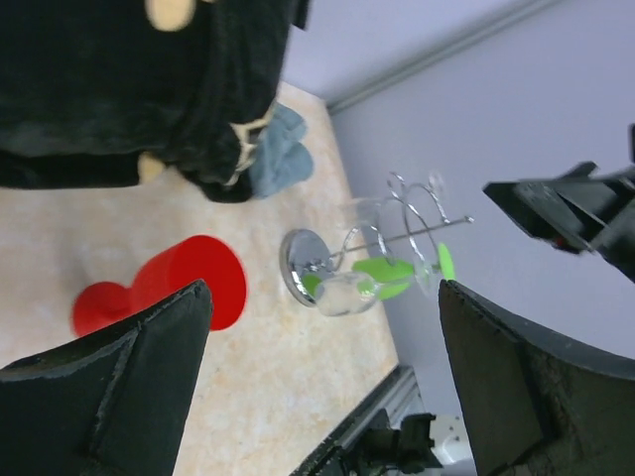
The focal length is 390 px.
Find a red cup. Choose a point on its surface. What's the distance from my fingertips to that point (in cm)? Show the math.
Where the fingertips would meet: at (324, 288), depth ≈ 14.9 cm
Red cup: at (201, 257), depth ≈ 32.5 cm
Ahead = object depth − fingertip depth = 32.5 − 14.9 = 17.6 cm
Right of the fingertips ≈ -10.2 cm
Down from the fingertips ≈ -0.3 cm
Straight-line distance = √(ahead² + right² + down²) = √(17.6² + (-10.2)² + (-0.3)²) = 20.3 cm
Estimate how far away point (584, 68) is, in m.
0.784
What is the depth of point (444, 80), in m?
0.922
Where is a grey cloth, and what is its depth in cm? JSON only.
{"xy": [283, 164], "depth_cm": 70.5}
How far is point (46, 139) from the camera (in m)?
0.321
